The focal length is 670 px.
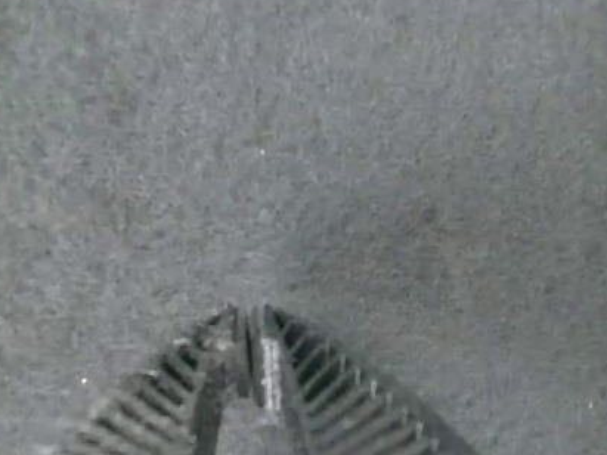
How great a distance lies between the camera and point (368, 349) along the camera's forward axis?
14.4 cm

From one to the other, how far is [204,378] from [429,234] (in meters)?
0.056

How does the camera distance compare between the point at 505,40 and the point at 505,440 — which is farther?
the point at 505,440

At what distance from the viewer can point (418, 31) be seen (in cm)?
12.6

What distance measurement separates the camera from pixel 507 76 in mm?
128

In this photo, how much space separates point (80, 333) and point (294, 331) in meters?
0.050

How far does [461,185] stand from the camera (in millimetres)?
134

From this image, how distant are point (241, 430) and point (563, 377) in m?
0.071

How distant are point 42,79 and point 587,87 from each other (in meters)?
0.104

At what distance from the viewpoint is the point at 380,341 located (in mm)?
143

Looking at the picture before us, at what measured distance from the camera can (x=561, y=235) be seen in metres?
0.137

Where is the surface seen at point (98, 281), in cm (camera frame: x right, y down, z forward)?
(-4.3, 1.1, 13.9)

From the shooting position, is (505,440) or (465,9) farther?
(505,440)

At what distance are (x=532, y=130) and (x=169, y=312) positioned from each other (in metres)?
0.082

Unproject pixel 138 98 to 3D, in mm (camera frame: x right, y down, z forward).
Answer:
(-32, -25, 129)

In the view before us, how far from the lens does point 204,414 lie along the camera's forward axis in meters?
0.104

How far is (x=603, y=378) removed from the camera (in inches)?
5.78

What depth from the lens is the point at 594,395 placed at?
14.8 cm

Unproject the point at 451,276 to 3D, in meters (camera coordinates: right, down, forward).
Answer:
(0.031, 0.010, 0.140)

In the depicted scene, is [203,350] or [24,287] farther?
[24,287]

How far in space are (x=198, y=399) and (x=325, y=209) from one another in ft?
0.161
